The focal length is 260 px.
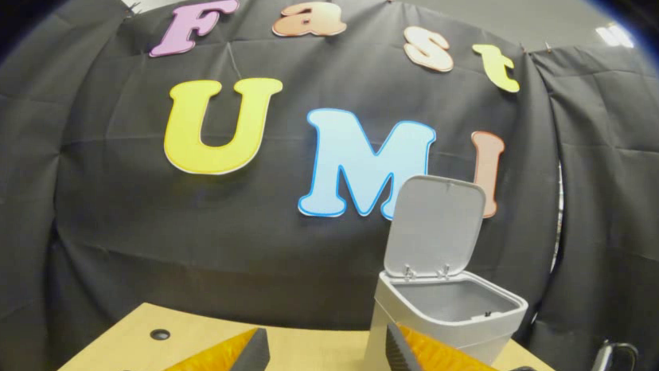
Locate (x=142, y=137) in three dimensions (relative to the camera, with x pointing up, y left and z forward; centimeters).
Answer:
(20.2, 58.3, 64.2)

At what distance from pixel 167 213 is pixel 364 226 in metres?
0.590

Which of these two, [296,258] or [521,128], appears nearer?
[296,258]

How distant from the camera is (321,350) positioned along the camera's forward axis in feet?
1.751

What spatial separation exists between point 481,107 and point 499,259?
65.0cm

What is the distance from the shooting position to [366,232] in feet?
2.357

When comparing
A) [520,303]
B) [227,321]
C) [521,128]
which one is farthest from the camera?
[521,128]

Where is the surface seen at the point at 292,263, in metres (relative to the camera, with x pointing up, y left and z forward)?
(-0.251, 0.105, 0.684)

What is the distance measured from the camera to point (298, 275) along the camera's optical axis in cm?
68.4

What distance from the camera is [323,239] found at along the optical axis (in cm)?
70.0

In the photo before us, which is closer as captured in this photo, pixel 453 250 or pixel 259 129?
pixel 453 250

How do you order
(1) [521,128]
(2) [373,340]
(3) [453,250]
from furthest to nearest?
(1) [521,128]
(3) [453,250]
(2) [373,340]

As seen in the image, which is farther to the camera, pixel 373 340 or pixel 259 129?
pixel 259 129

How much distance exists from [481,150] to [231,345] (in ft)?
3.045

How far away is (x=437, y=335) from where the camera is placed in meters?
0.244

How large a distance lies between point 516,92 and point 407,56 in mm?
549

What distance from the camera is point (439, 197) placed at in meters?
0.462

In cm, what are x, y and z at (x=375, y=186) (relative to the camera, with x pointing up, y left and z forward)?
(-0.2, -13.1, 72.3)

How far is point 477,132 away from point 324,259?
2.361 feet

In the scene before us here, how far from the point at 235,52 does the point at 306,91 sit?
29.8 centimetres

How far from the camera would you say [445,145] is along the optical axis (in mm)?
768

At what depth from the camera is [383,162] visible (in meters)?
0.731

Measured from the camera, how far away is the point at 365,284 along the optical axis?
71.2 centimetres
